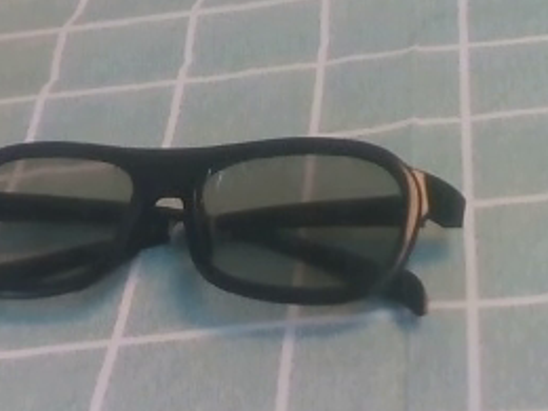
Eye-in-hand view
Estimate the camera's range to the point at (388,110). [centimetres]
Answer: Around 41.0 centimetres.
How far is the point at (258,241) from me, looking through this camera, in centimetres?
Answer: Around 36.4 centimetres.
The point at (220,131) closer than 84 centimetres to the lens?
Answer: Yes.
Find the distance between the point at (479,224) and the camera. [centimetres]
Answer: Around 35.8 centimetres.
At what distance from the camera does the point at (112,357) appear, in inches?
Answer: Around 13.8 inches.
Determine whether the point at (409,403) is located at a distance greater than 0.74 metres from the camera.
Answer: No.
